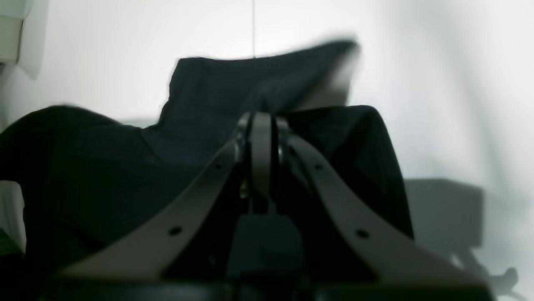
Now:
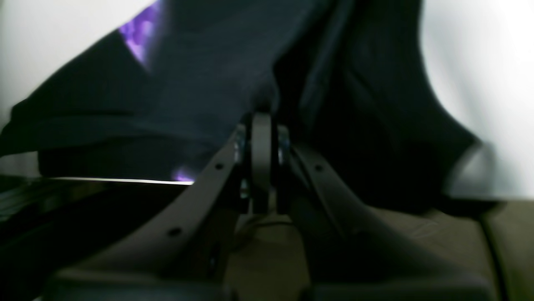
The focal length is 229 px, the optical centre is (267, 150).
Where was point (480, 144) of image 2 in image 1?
out of view
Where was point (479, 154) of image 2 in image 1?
out of view
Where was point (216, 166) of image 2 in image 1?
on the gripper
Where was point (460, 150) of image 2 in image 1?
out of view
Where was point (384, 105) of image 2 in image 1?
out of view
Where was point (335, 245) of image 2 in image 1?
on the gripper
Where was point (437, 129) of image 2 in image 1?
out of view
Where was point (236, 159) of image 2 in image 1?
on the gripper
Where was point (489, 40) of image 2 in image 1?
out of view
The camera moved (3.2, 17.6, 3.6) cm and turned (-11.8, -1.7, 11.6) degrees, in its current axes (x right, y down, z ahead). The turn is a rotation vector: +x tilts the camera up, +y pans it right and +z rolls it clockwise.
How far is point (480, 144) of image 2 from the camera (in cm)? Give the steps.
Same point in image 1: out of view, so can't triangulate
Depth by eye ≈ 13.8 cm
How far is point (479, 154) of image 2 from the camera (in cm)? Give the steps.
Same point in image 1: out of view, so can't triangulate
Depth by eye ≈ 13.7 cm
